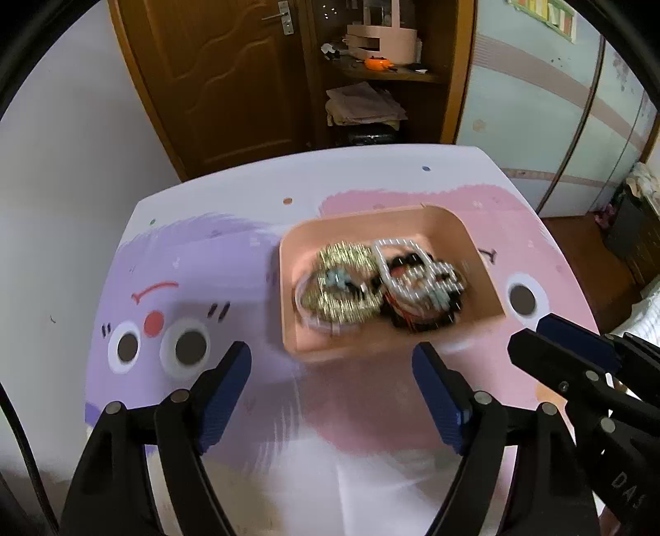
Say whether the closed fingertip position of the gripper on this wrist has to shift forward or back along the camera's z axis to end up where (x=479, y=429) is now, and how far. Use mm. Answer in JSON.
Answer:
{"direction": "back", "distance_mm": 76}

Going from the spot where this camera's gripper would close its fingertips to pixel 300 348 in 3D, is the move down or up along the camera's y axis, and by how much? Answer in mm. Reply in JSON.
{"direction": "down", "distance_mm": 25}

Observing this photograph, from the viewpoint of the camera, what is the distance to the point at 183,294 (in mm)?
259

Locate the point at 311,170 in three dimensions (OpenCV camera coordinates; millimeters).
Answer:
(-25, -161, 350)

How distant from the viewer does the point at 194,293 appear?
259mm

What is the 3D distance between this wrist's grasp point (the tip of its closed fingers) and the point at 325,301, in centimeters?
8.4

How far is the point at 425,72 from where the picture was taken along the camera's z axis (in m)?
0.552

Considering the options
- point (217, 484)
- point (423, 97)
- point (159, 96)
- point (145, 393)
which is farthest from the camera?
point (159, 96)

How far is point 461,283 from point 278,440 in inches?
8.62

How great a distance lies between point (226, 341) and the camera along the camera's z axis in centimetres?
22.8

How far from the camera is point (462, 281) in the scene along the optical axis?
0.224 m

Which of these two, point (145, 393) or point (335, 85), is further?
point (335, 85)

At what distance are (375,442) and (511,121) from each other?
105.3 cm

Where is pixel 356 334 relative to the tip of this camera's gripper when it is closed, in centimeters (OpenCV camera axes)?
(2.5, 1.4, 9.0)

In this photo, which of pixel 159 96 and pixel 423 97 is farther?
pixel 159 96

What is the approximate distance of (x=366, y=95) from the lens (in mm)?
916

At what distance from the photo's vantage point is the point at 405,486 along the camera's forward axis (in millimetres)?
147

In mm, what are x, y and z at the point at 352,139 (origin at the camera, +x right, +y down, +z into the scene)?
(96, -565, 907)

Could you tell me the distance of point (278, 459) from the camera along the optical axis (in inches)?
6.61

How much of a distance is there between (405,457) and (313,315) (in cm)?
14.5

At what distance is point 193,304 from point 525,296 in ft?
1.227

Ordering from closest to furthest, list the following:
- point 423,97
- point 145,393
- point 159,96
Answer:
1. point 145,393
2. point 423,97
3. point 159,96

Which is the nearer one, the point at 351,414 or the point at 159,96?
the point at 351,414

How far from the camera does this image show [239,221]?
0.309 m

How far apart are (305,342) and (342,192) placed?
0.203m

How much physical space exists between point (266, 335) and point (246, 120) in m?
1.326

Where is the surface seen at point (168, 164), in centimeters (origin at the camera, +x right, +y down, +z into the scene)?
(-92.9, -66.9, 115.1)
